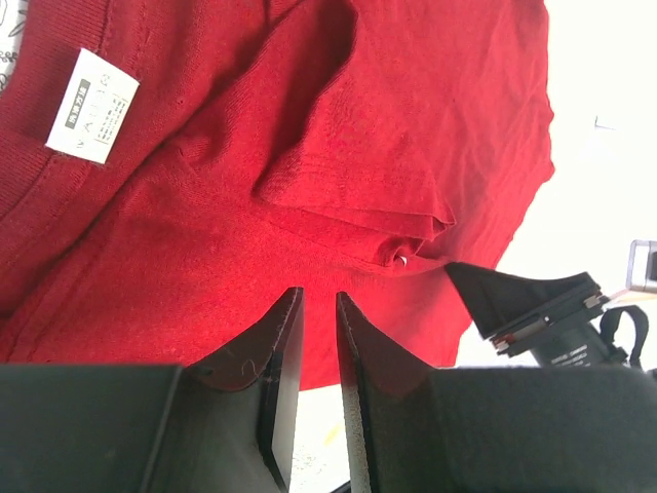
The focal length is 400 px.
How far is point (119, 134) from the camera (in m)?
0.114
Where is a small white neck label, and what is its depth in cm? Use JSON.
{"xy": [99, 95], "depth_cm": 10.1}
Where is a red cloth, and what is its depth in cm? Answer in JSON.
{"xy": [309, 143], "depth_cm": 15.9}
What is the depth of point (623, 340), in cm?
33.3
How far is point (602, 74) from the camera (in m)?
0.607
